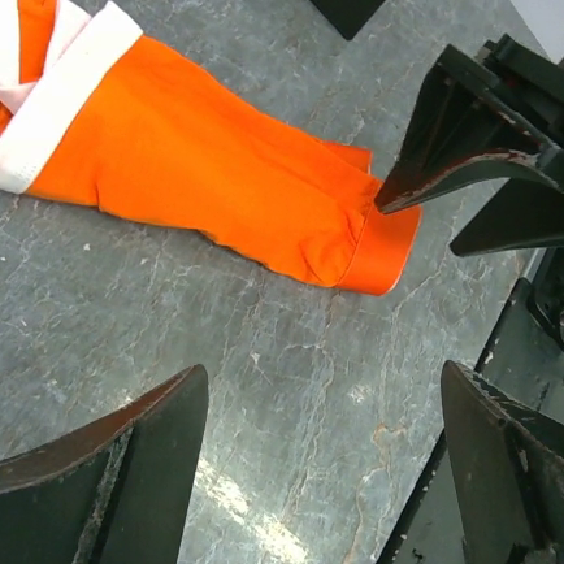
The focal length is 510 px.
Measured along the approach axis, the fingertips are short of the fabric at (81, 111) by 0.124 metres.
